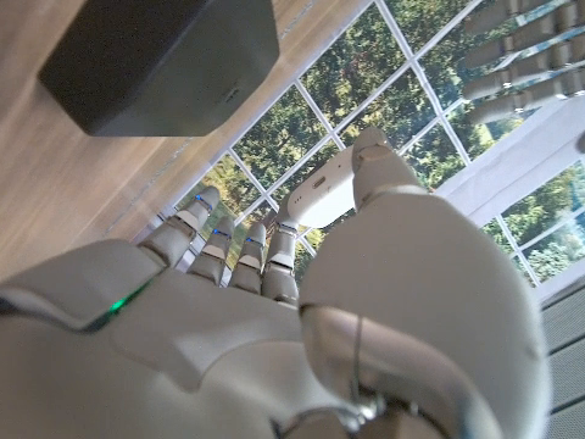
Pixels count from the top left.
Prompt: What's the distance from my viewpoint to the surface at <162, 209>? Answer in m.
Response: Approximately 0.634 metres.

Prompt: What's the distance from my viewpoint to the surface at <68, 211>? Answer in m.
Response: Approximately 0.233 metres.

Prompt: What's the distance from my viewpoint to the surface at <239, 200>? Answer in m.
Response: Approximately 0.644 metres.

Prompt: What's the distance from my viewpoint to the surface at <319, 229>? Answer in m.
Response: Approximately 0.672 metres.

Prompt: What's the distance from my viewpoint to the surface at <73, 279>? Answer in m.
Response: Approximately 0.056 metres.

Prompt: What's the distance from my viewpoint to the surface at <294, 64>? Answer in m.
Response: Approximately 0.502 metres.

